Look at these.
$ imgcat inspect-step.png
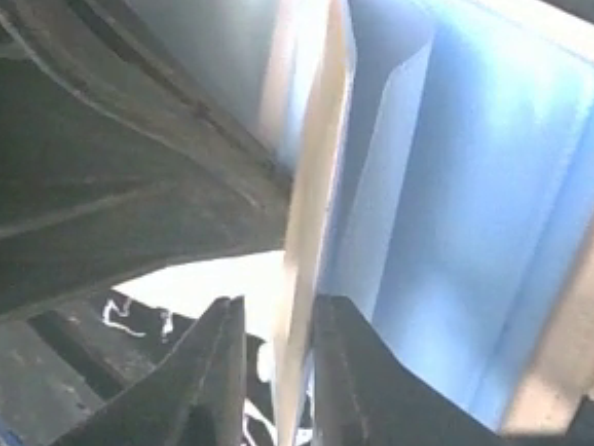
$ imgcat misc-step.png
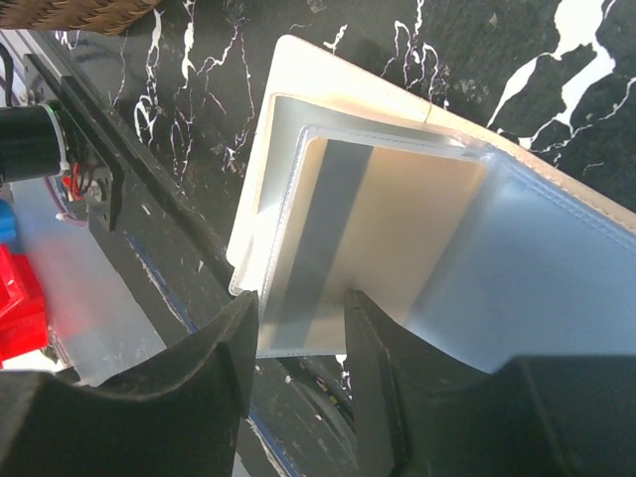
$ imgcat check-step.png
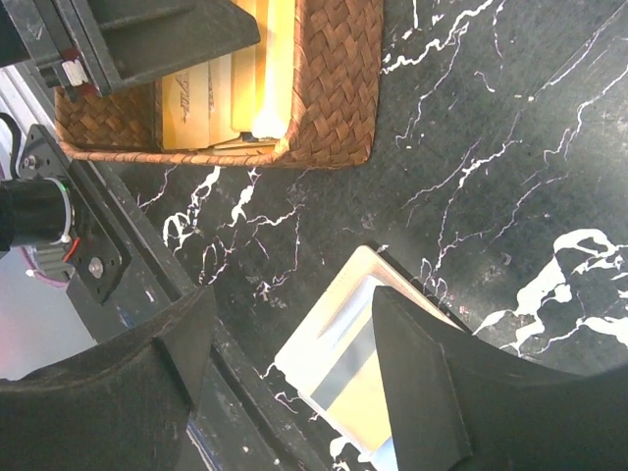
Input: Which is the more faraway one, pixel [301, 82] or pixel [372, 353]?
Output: Pixel [372, 353]
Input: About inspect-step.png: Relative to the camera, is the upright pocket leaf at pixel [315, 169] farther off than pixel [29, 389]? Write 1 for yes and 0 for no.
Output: 0
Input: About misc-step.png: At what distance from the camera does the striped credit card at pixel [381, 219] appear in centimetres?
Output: 12.9 centimetres
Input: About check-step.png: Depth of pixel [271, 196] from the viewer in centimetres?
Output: 27.8 centimetres
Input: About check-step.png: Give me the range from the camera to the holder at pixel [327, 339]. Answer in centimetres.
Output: 25.0 centimetres
